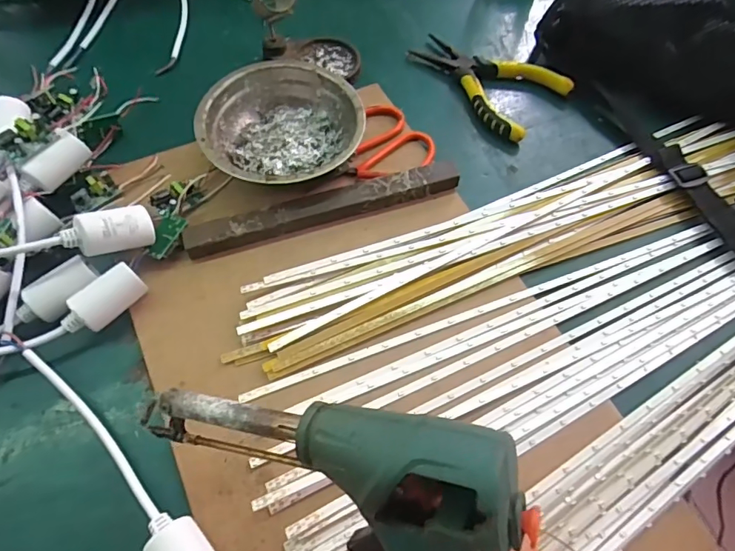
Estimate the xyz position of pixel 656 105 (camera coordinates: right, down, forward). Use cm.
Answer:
(27.6, -16.2, 45.2)

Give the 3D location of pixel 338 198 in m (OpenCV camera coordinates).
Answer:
(-0.022, -0.060, 0.374)

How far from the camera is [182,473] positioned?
0.964ft

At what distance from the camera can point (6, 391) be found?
0.315 metres

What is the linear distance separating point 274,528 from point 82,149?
11.85 inches

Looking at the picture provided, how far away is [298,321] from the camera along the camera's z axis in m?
0.333

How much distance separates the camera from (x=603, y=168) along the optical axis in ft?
1.338

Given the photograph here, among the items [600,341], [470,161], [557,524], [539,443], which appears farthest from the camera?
[470,161]

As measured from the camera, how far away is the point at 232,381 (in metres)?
0.320

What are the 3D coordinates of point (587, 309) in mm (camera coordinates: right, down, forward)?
(161, 25, 348)

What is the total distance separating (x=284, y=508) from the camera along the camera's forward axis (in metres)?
0.284

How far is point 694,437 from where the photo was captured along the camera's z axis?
0.991 ft

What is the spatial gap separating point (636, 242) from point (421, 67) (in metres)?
0.258

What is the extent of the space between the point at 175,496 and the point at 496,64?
43.5 cm

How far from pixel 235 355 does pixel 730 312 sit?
0.355m

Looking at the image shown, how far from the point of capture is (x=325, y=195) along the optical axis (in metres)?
0.374

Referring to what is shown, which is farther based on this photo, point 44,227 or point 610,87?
point 610,87

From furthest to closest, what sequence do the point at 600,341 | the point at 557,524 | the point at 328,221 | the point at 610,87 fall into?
the point at 610,87, the point at 328,221, the point at 600,341, the point at 557,524

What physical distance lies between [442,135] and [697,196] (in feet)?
0.702

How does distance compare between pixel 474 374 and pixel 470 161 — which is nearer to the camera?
pixel 474 374

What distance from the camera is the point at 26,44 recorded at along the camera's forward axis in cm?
50.7

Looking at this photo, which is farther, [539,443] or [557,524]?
[539,443]

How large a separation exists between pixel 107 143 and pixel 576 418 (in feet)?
1.381
